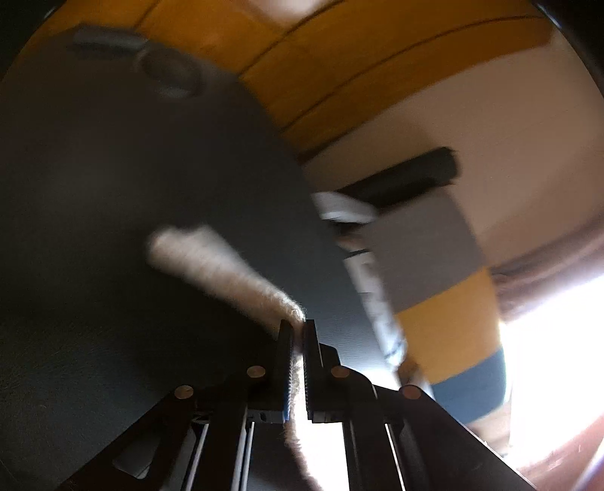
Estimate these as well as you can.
camera proximity the surface at (382, 332) vs the surface at (366, 254): The surface at (382, 332)
depth of the surface at (452, 248): 779 mm
the surface at (382, 228) minus the surface at (167, 367) depth: 754 mm
farther from lens, the surface at (280, 360) or the surface at (406, 253): The surface at (406, 253)
3D distance between the surface at (366, 254) and the surface at (280, 360): 733 mm
estimated 3D distance, the surface at (382, 332) to the surface at (452, 248): 471 mm
